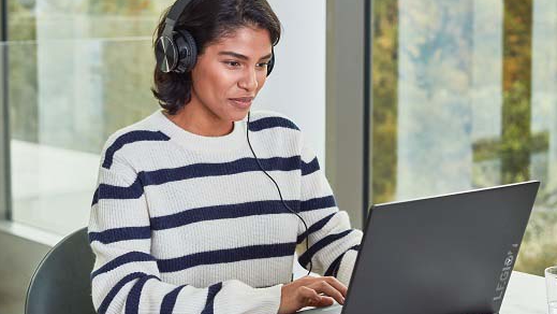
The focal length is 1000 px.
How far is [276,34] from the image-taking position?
1954 millimetres

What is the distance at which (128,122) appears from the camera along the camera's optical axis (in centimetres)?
406

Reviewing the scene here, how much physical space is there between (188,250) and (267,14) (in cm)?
47

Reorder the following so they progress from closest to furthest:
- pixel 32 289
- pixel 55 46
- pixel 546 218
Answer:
pixel 32 289 → pixel 546 218 → pixel 55 46

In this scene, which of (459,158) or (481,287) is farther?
(459,158)

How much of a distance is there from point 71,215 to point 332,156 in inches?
54.4

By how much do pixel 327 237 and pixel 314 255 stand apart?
0.05m

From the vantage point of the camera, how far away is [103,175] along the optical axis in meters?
1.83

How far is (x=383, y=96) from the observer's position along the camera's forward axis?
10.4 ft

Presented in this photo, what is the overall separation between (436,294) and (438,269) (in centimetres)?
4

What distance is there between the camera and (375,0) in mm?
3175

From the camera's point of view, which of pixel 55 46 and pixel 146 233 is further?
pixel 55 46

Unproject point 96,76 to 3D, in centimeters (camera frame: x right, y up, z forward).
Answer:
(-75, 33, 409)

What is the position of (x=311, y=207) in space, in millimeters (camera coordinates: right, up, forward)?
(68, -102, 2055)

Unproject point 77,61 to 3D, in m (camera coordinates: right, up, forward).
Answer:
(-0.83, 0.39, 4.09)

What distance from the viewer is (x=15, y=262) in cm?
397

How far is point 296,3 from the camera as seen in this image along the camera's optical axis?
324cm

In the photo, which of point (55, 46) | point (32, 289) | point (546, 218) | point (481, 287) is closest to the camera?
point (481, 287)

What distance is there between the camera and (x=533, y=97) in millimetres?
2756

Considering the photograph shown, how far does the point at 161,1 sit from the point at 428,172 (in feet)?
7.65

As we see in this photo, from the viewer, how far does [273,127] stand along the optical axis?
2075mm

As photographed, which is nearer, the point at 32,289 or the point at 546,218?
the point at 32,289

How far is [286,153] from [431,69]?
1094mm
